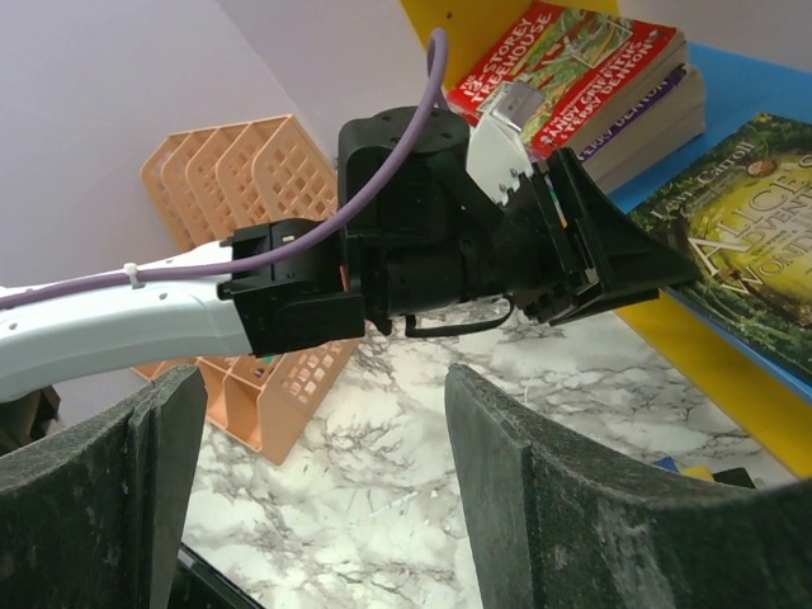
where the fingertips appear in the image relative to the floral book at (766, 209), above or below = below
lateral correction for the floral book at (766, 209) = right
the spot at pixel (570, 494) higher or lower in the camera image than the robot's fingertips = lower
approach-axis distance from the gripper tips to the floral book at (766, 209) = 0.198m
